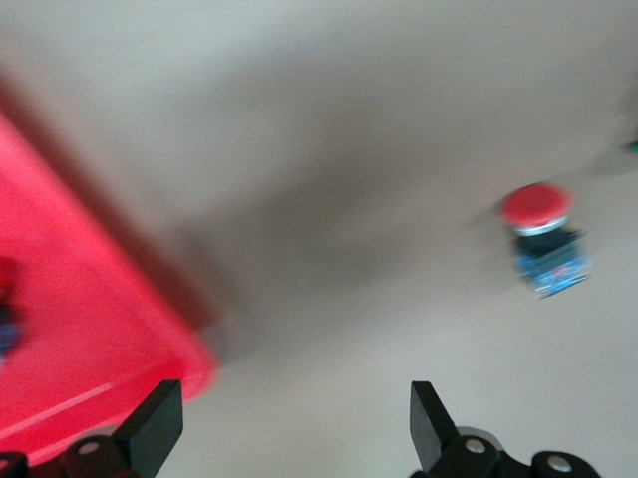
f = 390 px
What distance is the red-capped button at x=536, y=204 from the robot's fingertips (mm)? 196 mm away.
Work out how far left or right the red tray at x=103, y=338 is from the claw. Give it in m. My estimate is 0.154 m to the left.
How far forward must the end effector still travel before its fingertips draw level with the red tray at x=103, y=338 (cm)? Looks like 12.2 cm.
